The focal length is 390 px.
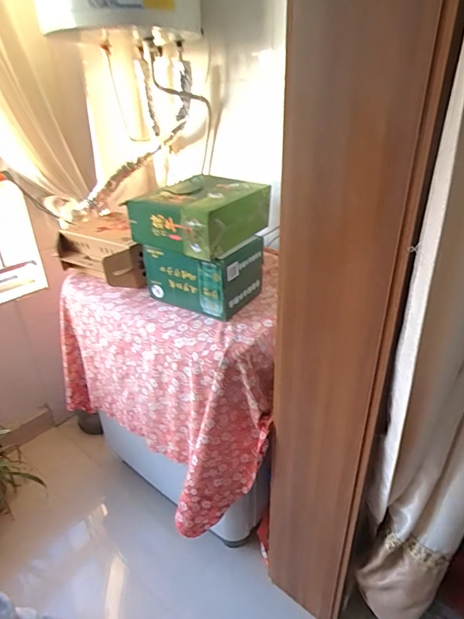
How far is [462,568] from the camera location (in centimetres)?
121.6

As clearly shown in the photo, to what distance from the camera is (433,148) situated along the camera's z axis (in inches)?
21.19

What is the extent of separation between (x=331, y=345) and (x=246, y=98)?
0.980 meters

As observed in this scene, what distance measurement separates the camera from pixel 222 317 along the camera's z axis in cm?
103.0

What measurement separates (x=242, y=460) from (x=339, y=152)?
32.49 inches

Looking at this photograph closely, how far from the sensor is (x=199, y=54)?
4.093 ft

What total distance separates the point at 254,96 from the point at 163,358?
951 millimetres

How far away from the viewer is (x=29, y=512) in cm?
159.7

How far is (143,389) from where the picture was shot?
1.166m

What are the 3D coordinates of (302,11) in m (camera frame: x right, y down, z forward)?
(0.106, -0.443, 0.582)

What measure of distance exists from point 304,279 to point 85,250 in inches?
31.60

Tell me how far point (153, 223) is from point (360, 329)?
0.559m

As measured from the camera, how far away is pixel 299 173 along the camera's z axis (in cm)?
70.2

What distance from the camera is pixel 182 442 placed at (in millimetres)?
1164

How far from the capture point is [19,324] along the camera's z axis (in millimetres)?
1584

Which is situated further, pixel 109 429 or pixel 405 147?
pixel 109 429

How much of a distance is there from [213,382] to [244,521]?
0.655 m

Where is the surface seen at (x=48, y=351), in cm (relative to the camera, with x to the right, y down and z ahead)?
(-77.1, 17.7, 163.6)

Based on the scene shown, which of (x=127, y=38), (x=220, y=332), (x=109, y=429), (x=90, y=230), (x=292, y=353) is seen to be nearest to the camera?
(x=292, y=353)

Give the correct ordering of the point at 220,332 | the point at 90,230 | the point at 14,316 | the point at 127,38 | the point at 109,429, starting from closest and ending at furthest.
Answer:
1. the point at 220,332
2. the point at 127,38
3. the point at 90,230
4. the point at 14,316
5. the point at 109,429

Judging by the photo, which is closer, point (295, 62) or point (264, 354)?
point (295, 62)

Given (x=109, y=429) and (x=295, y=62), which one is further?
(x=109, y=429)

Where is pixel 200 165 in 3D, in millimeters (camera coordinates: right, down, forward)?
(-125, -574, 1560)
